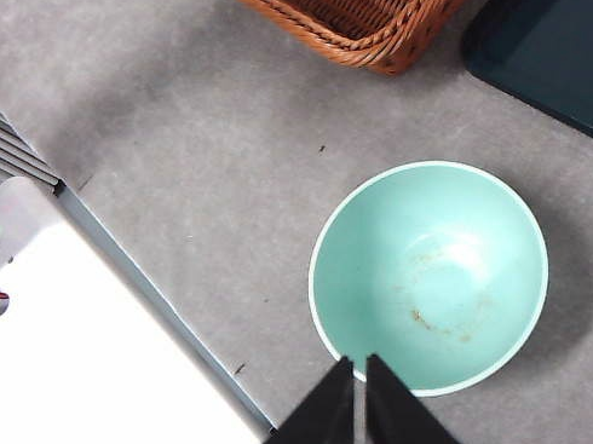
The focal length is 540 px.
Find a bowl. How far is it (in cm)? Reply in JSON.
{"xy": [429, 265], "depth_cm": 32.3}
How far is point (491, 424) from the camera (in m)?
0.286
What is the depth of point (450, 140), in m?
0.348
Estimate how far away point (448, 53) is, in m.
0.369
